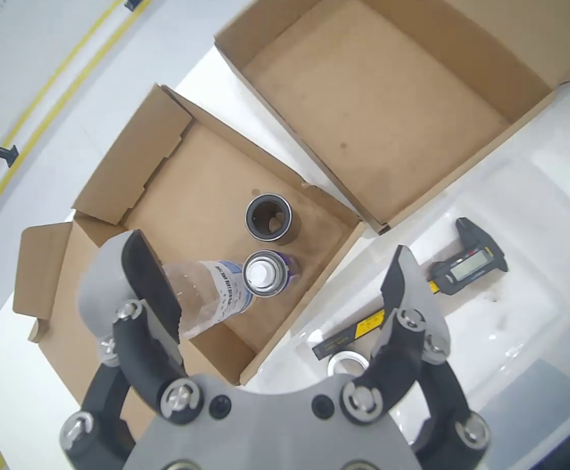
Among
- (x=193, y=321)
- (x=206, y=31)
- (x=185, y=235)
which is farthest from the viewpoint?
(x=206, y=31)

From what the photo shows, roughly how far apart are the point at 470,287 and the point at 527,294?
2.40 inches

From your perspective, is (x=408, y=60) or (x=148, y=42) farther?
(x=148, y=42)

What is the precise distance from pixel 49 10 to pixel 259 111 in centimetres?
209.1

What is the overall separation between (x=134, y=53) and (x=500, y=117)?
6.419ft

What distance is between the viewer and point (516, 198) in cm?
27.5

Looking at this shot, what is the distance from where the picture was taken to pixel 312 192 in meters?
0.28

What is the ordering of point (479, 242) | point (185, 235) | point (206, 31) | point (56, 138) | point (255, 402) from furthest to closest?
point (56, 138), point (206, 31), point (185, 235), point (479, 242), point (255, 402)

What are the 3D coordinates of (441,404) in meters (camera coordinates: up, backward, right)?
(-0.052, -0.074, 0.048)

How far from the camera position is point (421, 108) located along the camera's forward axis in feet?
0.99

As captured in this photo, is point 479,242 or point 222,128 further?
point 222,128

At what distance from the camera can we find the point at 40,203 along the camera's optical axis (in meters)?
1.48

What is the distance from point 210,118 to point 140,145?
0.11 meters

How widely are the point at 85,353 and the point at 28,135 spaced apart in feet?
7.17

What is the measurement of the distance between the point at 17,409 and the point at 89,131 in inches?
64.47

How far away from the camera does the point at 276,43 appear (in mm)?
349

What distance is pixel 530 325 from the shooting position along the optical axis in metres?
0.26

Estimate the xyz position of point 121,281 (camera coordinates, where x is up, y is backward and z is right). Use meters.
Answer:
(-0.018, -0.088, -0.062)

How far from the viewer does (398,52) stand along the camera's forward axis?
1.030ft

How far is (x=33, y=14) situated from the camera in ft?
4.00

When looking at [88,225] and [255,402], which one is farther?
[88,225]

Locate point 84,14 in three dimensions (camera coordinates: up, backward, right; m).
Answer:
(1.478, -1.416, -1.334)

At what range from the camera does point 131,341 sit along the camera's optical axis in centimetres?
7.4
